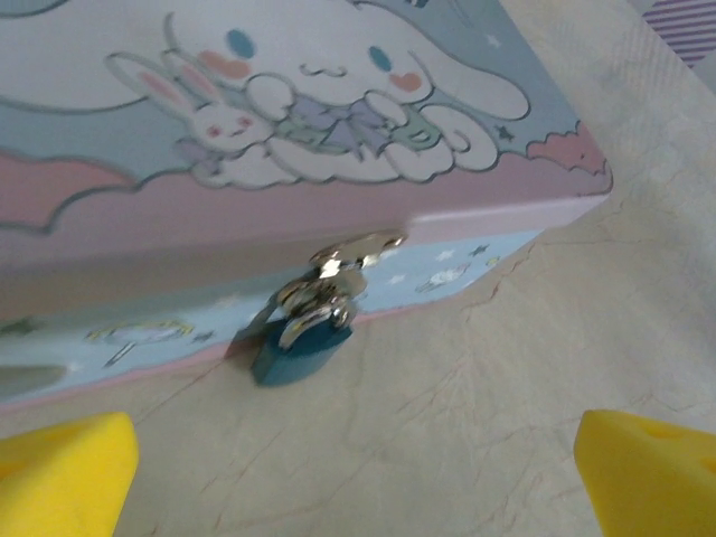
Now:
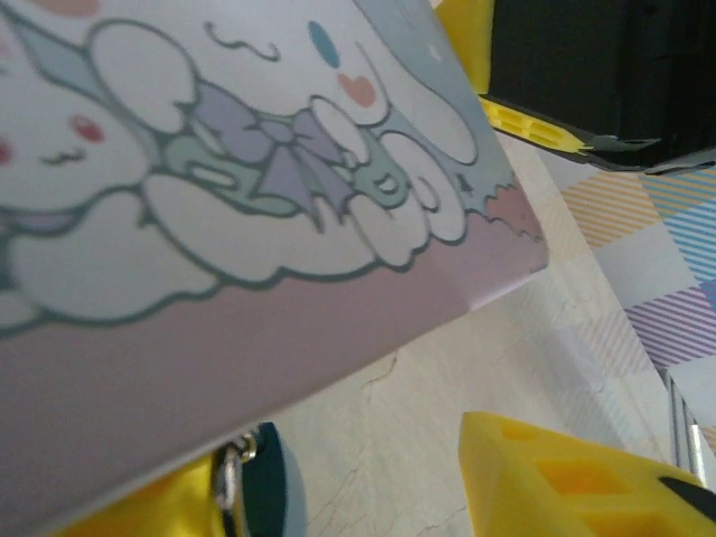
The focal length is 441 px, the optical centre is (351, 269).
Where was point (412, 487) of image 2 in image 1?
[513, 391]
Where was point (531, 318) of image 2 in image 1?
[681, 257]
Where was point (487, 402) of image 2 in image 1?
[609, 332]
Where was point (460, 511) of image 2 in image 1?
[570, 421]
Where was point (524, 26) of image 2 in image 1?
out of view
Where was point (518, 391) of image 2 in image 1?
[655, 326]
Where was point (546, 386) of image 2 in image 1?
[701, 325]
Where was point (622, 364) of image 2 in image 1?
out of view
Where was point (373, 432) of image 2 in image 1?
[472, 344]
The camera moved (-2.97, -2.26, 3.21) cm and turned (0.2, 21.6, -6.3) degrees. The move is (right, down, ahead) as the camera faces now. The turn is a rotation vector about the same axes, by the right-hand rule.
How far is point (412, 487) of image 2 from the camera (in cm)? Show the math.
Same point in image 1: (513, 391)
Lens distortion: small
Corrected for the turn = (513, 391) rotated by (-0.2, -21.6, 6.3) degrees = (327, 393)
Shift in y = 393 - 487 = -94 px
Pixels from centre = 393 - 269 = 124 px
Depth = (focal length * move down - pixels from centre * move ahead) / shift = (441 * (-2.26) - 124 * 3.21) / (-94) = (-996.66 - 398.04) / (-94) = -1394.7 / (-94) = 14.8 cm
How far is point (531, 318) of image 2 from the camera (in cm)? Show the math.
Same point in image 1: (681, 257)
Lens distortion: small
Corrected for the turn = (681, 257) rotated by (-0.2, -21.6, 6.3) degrees = (471, 282)
Shift in x = 471 - 531 = -60 px
Pixels from centre = 471 - 351 = 120 px
Depth = (focal length * move right - pixels from centre * move ahead) / shift = (441 * (-2.97) - 120 * 3.21) / (-60) = (-1309.77 - 385.2) / (-60) = -1694.97 / (-60) = 28.2 cm
